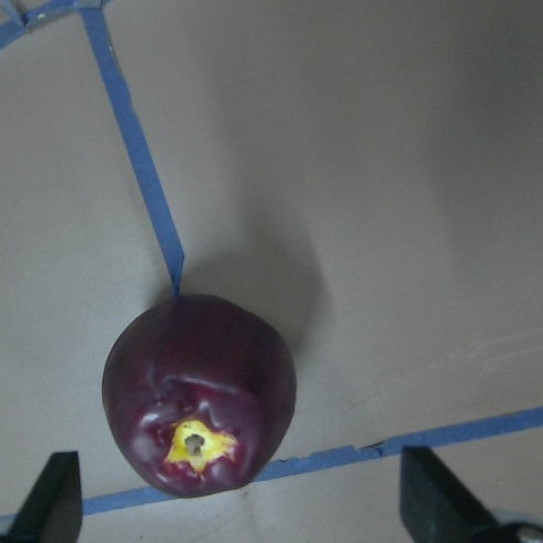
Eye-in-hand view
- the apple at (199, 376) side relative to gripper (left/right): left
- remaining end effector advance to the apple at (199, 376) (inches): 1.3
